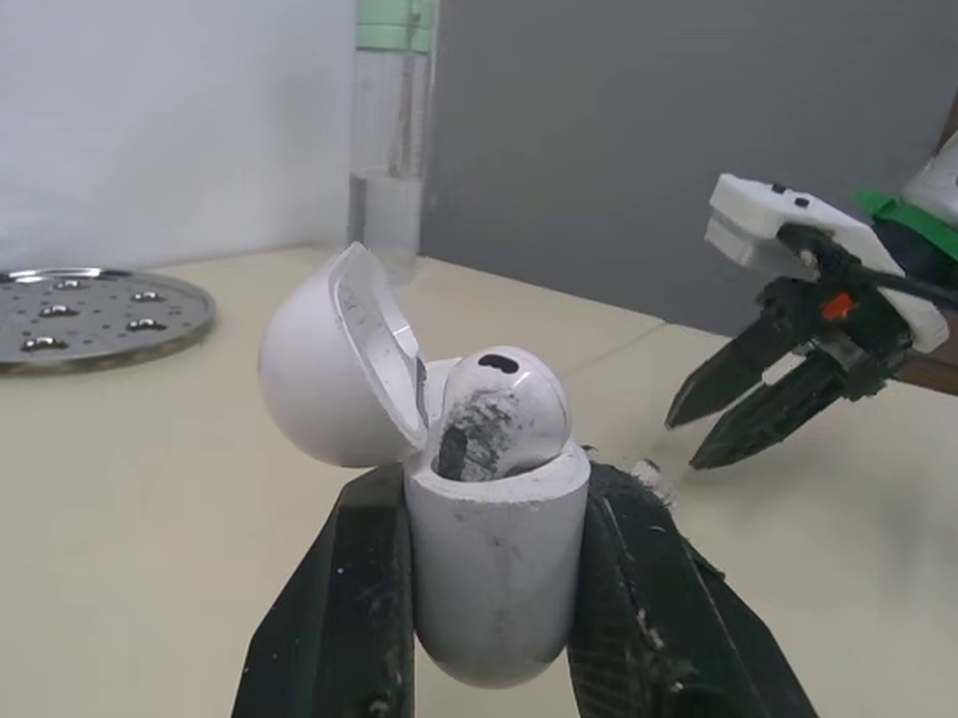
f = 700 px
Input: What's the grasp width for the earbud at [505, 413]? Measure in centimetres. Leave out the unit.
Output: 1.4
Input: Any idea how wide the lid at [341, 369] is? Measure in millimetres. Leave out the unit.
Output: 19
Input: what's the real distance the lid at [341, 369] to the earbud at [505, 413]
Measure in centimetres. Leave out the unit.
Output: 1.8
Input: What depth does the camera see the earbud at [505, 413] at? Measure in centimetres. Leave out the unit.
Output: 7.3
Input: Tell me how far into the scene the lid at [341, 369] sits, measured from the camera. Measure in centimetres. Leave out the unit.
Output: 7.3
